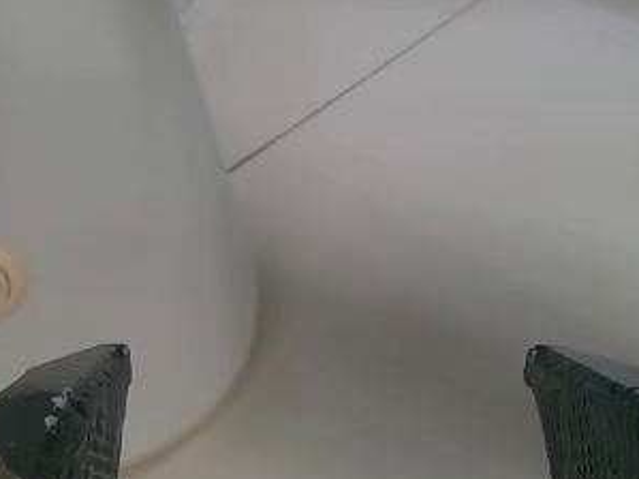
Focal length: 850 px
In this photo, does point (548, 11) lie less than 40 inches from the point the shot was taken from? yes
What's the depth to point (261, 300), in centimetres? 28.7 centimetres
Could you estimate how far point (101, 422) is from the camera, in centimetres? 8.3 centimetres
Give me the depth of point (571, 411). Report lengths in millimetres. 92 millimetres
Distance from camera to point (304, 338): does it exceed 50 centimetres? no
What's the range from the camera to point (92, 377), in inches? 3.3 inches
